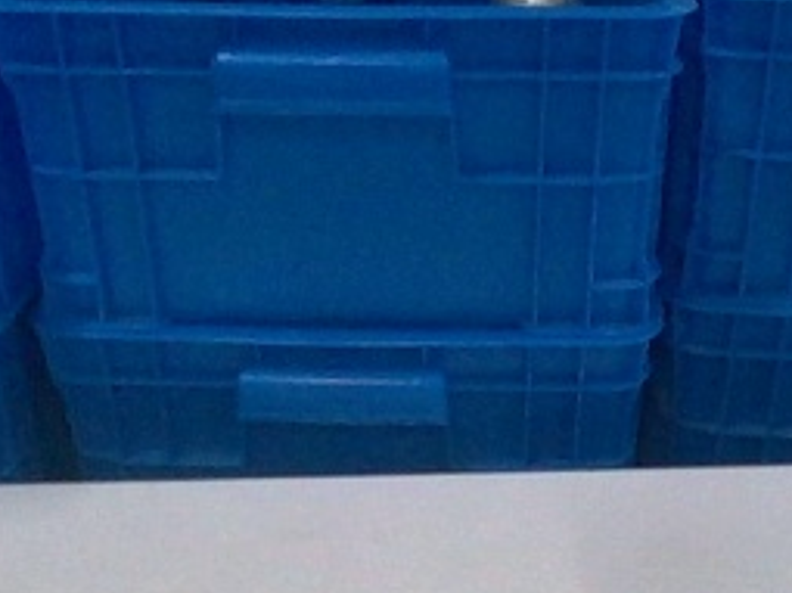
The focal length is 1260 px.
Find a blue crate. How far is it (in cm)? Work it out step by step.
Location: (433, 159)
Edges: (16, 102), (665, 108)
Span in pixels = sqrt((665 - 16)^2 + (108 - 102)^2) = 649 px
Physical span ≈ 28.7 cm
Distance = focal length * physical span / span in pixels = 1260 * 28.7 / 649 = 55.7 cm
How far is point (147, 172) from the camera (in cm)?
57.0
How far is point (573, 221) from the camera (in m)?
0.588
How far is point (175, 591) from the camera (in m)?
0.516
